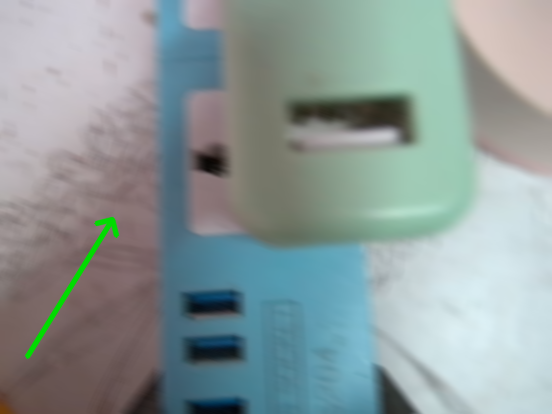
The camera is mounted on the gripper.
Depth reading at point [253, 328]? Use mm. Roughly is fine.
roughly 70 mm
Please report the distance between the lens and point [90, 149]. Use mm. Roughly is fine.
roughly 114 mm
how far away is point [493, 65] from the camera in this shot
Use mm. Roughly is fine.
roughly 76 mm
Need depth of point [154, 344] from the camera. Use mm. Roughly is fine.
roughly 106 mm
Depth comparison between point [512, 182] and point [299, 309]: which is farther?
point [512, 182]
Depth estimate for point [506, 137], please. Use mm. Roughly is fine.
roughly 90 mm
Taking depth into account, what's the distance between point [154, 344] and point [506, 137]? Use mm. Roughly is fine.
roughly 122 mm
